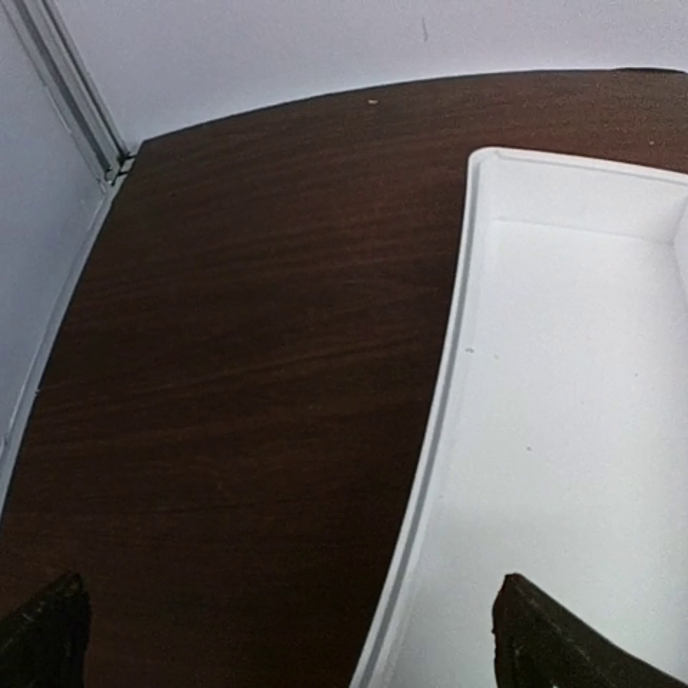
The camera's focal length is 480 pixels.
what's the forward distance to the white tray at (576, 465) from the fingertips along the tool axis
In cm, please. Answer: 5.0 centimeters or so.
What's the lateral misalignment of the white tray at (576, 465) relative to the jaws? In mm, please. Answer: Roughly 95 millimeters right.
